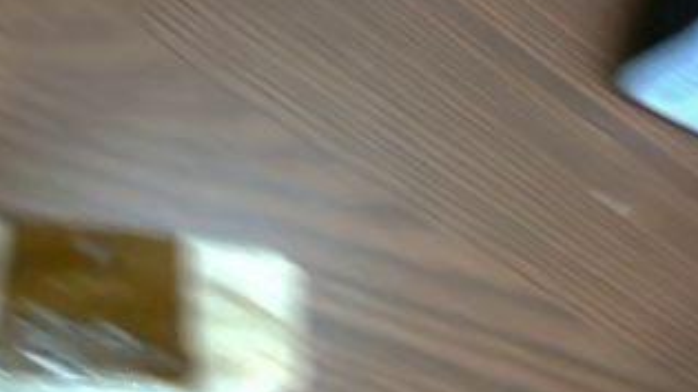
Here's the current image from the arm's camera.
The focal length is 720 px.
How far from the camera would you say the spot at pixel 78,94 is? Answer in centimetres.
25.5 cm

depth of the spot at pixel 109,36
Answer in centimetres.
26.3 cm

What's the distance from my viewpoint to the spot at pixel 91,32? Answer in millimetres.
260 mm

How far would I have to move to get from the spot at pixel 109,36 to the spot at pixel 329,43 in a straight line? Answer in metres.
0.089 m

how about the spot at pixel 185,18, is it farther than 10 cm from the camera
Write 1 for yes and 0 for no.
1

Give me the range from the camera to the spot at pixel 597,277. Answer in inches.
13.9 in

